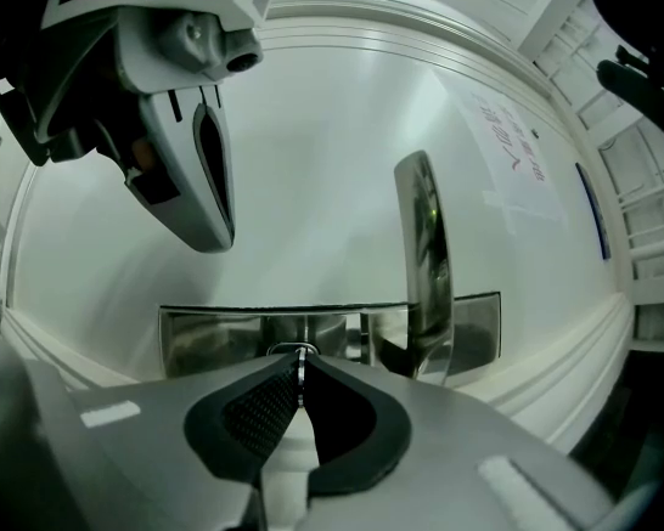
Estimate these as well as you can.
[INFO] the point at <343, 188> z-depth: 16.2 cm
[INFO] the point at <358, 219> z-depth: 15.9 cm
[INFO] the point at <150, 363> z-depth: 11.7 cm
[INFO] the point at <422, 229> z-depth: 9.0 cm
[INFO] the point at <190, 281> z-depth: 13.6 cm
